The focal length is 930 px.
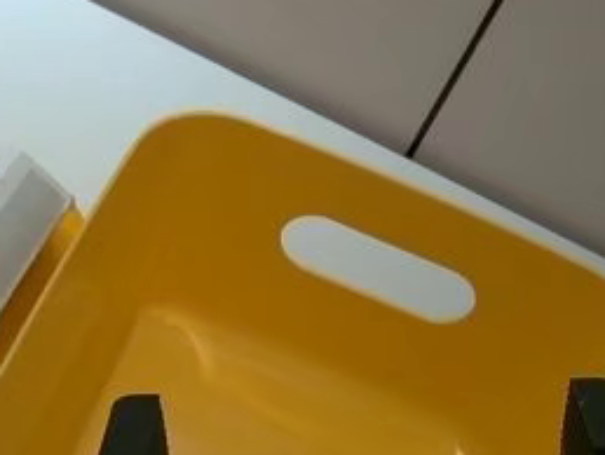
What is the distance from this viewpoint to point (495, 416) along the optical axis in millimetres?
379

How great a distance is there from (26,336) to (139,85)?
23.9 cm

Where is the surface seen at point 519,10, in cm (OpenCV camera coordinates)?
(9.7, -9.6, 42.1)

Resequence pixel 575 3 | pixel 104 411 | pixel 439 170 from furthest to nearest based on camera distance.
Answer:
1. pixel 439 170
2. pixel 575 3
3. pixel 104 411

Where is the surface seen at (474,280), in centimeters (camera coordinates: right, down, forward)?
(6.3, 2.0, 33.8)

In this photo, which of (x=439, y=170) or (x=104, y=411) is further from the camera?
(x=439, y=170)

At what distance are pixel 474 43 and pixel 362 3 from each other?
57mm

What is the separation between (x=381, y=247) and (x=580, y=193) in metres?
0.11

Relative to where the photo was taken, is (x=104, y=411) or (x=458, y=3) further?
(x=458, y=3)

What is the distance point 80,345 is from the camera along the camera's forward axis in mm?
332

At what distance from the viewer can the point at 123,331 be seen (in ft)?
1.22

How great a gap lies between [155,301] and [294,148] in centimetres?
10.5

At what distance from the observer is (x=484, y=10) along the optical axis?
42.8 centimetres

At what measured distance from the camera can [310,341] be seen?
1.275ft

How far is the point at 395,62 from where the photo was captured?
466 millimetres

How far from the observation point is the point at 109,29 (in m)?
0.49

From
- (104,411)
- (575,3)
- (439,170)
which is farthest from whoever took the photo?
(439,170)

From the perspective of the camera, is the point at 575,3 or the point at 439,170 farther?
the point at 439,170

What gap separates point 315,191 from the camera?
1.082 feet

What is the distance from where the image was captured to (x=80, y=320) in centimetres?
32.0

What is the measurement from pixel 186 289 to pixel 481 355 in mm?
123

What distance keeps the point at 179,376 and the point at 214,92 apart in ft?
0.56

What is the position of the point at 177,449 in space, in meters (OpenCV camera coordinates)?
(-0.049, 0.088, 0.359)
